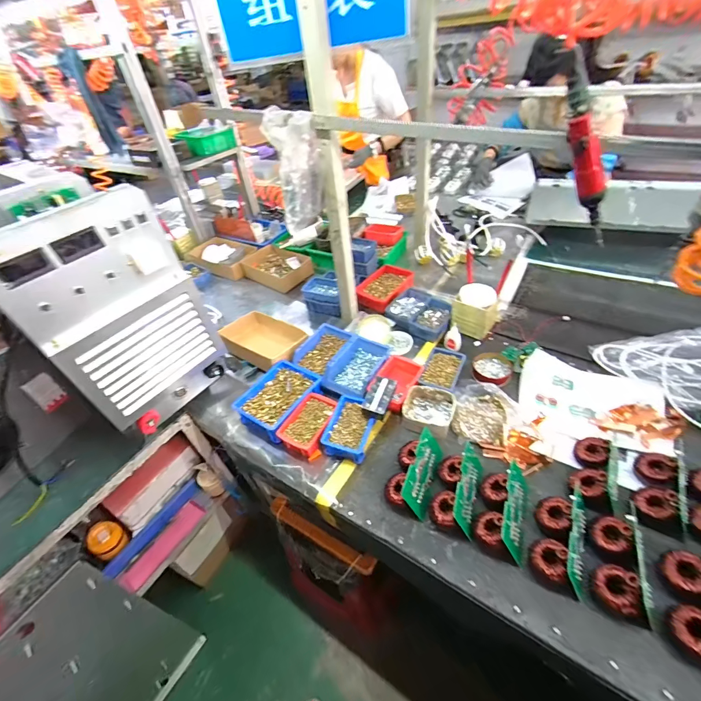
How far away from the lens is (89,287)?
666mm

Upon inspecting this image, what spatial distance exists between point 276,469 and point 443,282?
0.87m

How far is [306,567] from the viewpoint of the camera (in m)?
0.98

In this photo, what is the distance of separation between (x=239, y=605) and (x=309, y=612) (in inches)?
9.88

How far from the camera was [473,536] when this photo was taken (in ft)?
2.16

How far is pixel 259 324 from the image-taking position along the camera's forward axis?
118.4 centimetres

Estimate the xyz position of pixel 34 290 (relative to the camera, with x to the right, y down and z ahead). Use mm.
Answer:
(-538, -102, 599)

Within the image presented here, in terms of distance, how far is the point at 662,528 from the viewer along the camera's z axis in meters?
0.63

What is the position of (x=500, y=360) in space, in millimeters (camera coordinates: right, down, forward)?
(411, 26, 963)

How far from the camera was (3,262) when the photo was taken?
557 mm

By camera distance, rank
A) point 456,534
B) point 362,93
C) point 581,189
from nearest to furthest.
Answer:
point 581,189 < point 456,534 < point 362,93

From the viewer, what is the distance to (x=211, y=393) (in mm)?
1025

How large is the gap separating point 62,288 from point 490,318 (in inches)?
39.95

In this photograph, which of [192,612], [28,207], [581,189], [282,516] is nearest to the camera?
[581,189]

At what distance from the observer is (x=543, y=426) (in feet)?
2.62

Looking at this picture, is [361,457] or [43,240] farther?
[361,457]

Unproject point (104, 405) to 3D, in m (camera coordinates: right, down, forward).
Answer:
(-0.523, 0.116, 0.747)

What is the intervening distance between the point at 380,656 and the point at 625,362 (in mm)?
1114

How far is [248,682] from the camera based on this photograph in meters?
1.10

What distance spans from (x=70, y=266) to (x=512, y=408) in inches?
37.32

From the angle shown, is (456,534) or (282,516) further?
(282,516)

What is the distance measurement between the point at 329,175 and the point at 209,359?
0.56 m
